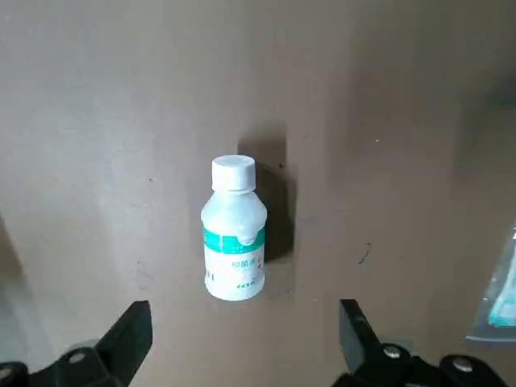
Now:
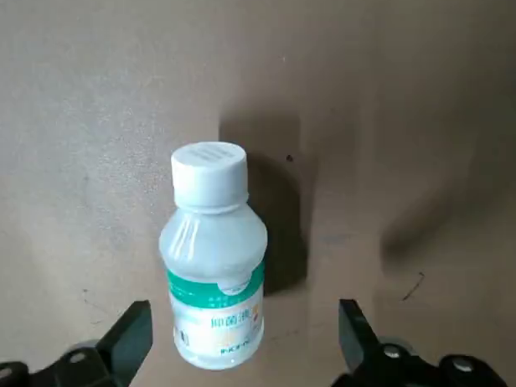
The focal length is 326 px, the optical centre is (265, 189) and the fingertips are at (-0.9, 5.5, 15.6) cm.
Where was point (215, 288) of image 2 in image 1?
[235, 240]
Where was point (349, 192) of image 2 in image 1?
[319, 188]
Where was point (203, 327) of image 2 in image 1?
[227, 268]
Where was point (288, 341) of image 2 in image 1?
[281, 299]
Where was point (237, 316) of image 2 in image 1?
[248, 261]
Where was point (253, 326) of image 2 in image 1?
[257, 272]
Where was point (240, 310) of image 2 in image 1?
[250, 257]
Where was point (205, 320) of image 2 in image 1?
[228, 262]
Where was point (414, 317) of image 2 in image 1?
[367, 277]
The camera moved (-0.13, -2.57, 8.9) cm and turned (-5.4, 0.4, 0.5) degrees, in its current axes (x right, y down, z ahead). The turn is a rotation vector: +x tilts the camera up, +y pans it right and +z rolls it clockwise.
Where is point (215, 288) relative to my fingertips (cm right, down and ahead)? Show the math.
Same point in image 1: (235, 240)
Lens distortion: small
Corrected for the turn = (235, 240) rotated by (5.4, -0.4, -0.5) degrees = (233, 209)
Disparity in y = 209 - 288 = -79 px
Pixels from centre = 209 - 189 = 20 px
Depth = (focal length × move down - pixels from centre × move ahead) / disparity = (326 × (-2.57) - 20 × 8.9) / (-79) = (-837.82 - 178) / (-79) = -1015.82 / (-79) = 12.9 cm
Right of the camera = (x - centre x) × depth / focal length = (215 - 265) × 12.9 / 326 = -2.0 cm
Down from the camera = (y - centre y) × depth / focal length = (288 - 189) × 12.9 / 326 = 3.9 cm
From the fingertips = (right, down, depth) - fingertips = (-2.0, 3.9, 12.9) - (-0.9, 5.5, 15.6) = (-1.1, -1.6, -2.7) cm
Between the fingers? no
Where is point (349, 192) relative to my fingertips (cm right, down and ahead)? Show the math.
Same point in image 1: (319, 188)
Lens distortion: small
Corrected for the turn = (319, 188) rotated by (5.4, -0.4, -0.5) degrees = (317, 157)
Disparity in y = 157 - 192 = -35 px
Pixels from centre = 157 - 189 = -32 px
Depth = (focal length × move down - pixels from centre × move ahead) / disparity = (326 × (-2.57) - (-32) × 8.9) / (-35) = (-837.82 - (-284.8)) / (-35) = -553.02 / (-35) = 15.8 cm
Right of the camera = (x - centre x) × depth / focal length = (349 - 265) × 15.8 / 326 = 4.1 cm
Down from the camera = (y - centre y) × depth / focal length = (192 - 189) × 15.8 / 326 = 0.1 cm
From the fingertips = (right, down, depth) - fingertips = (4.1, 0.1, 15.8) - (-0.9, 5.5, 15.6) = (5.0, -5.4, 0.2) cm
Between the fingers? no
